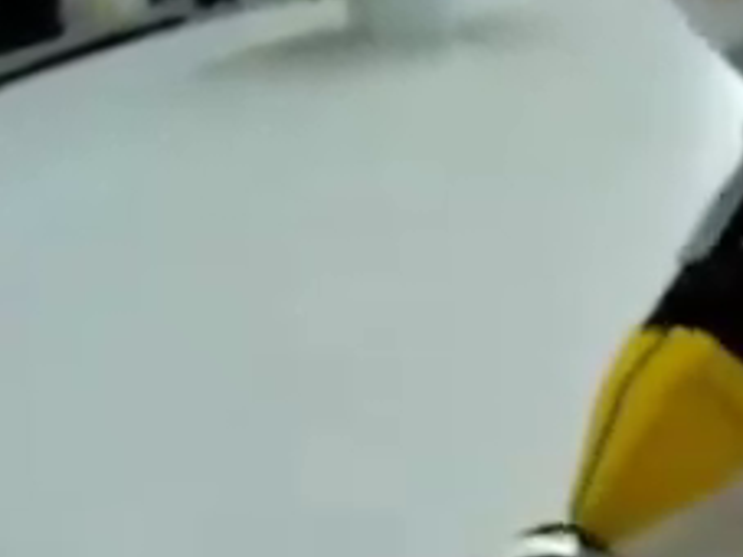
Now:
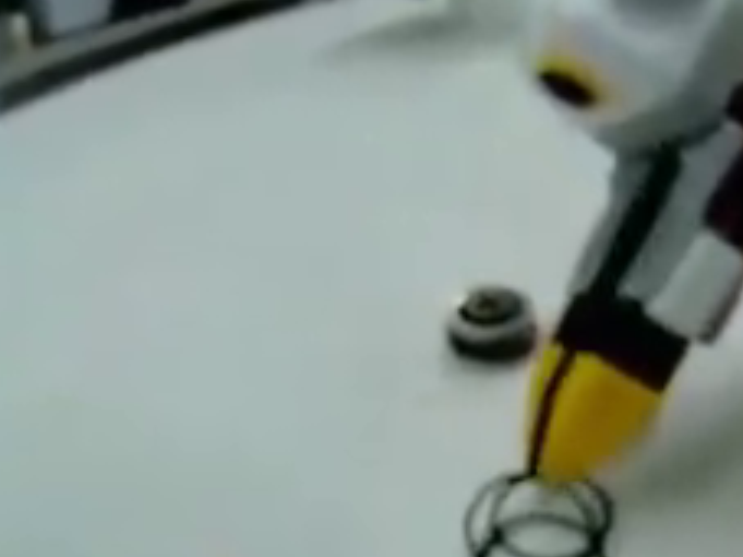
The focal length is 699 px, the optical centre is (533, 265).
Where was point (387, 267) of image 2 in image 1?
[281, 449]
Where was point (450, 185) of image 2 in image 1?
[377, 260]
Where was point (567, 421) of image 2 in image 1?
moved
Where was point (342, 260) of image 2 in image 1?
[193, 432]
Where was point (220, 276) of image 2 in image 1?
out of view
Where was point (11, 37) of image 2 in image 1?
out of view
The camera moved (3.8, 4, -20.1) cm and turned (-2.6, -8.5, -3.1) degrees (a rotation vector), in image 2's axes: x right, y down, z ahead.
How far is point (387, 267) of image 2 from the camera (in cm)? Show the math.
Match in image 1: (281, 449)
Lens distortion: too large to triangulate
Depth by eye ≈ 39.8 cm
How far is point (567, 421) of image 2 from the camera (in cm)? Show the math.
Match in image 1: it moved, so can't triangulate
Depth by eye ≈ 22.1 cm
